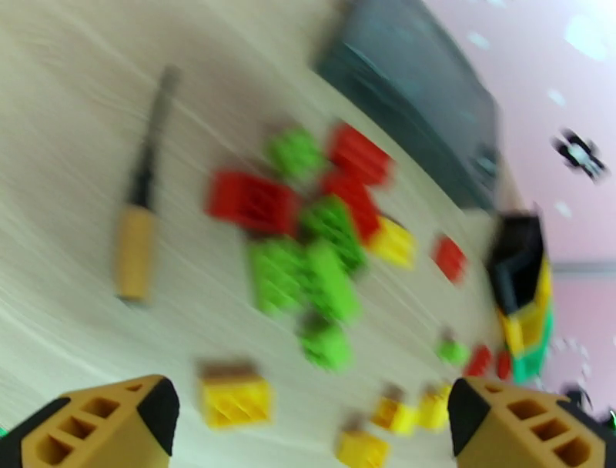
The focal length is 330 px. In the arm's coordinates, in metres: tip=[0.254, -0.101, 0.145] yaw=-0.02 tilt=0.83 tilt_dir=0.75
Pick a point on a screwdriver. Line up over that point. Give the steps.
Screwdriver: pixel (135, 231)
Going straight down, the gripper lands at: (184, 323)
Offset right in the image ≈ -0.035 m
Offset up in the image ≈ 0.058 m
Image right, in the arm's axes = (cos(yaw), sin(yaw)) = (cos(-0.02), sin(-0.02)) = (1.000, -0.020)
Image up, in the arm's axes = (-sin(yaw), cos(yaw)) = (0.020, 1.000)
Move = offset right × image right + offset up × image up = -0.035 × (1.000, -0.020) + 0.058 × (0.020, 1.000) = (-0.034, 0.059) m
New position = tip + move = (0.254, -0.101) + (-0.034, 0.059) = (0.220, -0.042) m
Distance to move = √((-0.034)² + 0.059²) = 0.068 m
Lined up to begin with (within 0.02 m)? 0.068 ≥ 0.02, so no
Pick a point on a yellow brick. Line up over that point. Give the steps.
Yellow brick: pixel (392, 244)
Going straight down, the gripper lands at: (184, 323)
Offset right in the image ≈ 0.182 m
Offset up in the image ≈ 0.058 m
Image right, in the arm's axes = (cos(yaw), sin(yaw)) = (cos(-0.02), sin(-0.02)) = (1.000, -0.020)
Image up, in the arm's axes = (-sin(yaw), cos(yaw)) = (0.020, 1.000)
Move = offset right × image right + offset up × image up = 0.182 × (1.000, -0.020) + 0.058 × (0.020, 1.000) = (0.183, 0.054) m
New position = tip + move = (0.254, -0.101) + (0.183, 0.054) = (0.437, -0.047) m
Distance to move = √(0.183² + 0.054²) = 0.191 m
Lined up to begin with (within 0.02 m)? 0.191 ≥ 0.02, so no
